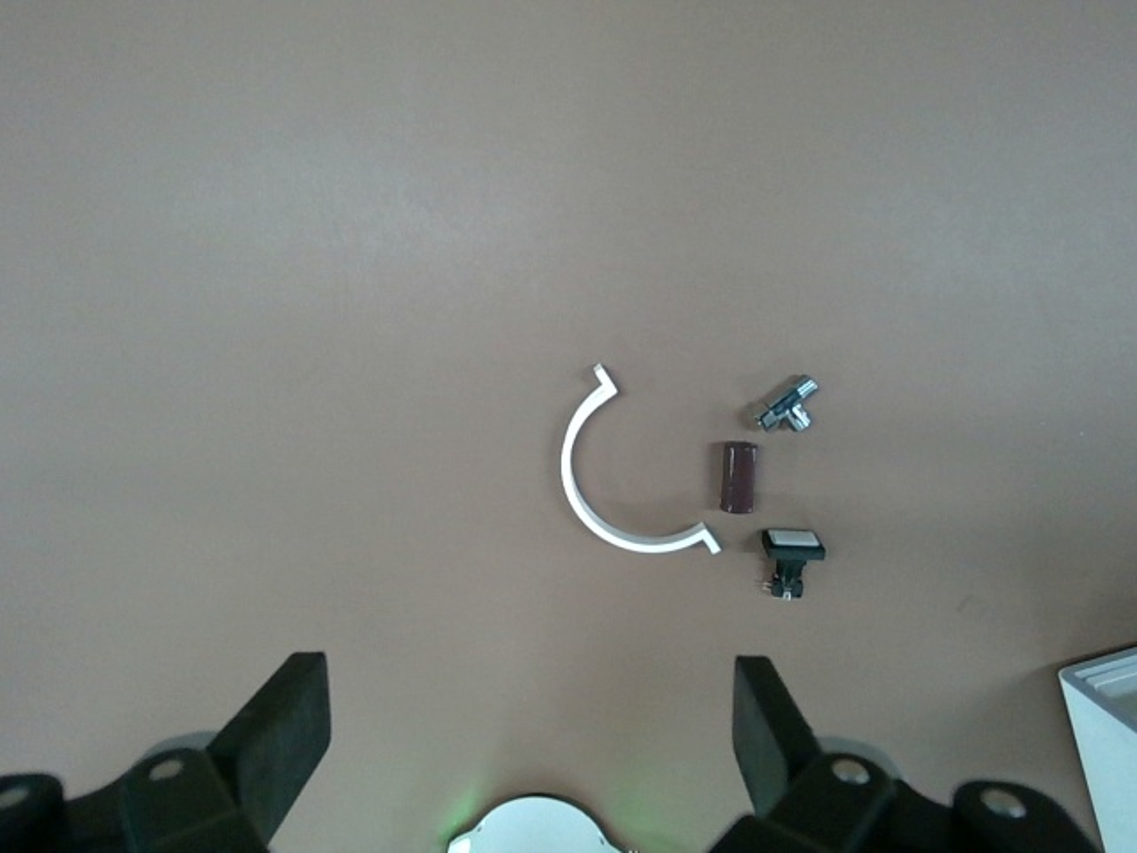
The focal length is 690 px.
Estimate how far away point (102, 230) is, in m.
0.616
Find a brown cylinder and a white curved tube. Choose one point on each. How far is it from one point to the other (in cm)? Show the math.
Brown cylinder: at (739, 454), depth ≈ 60.7 cm
White curved tube: at (697, 534), depth ≈ 62.4 cm
Offset in the image plane ≈ 8.1 cm
Depth offset = 62.4 - 60.7 = 1.7 cm
Total distance = √(offset in the image plane² + depth offset²) = √(8.1² + 1.7²) = 8.3 cm
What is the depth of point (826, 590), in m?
0.649
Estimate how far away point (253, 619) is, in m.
0.681
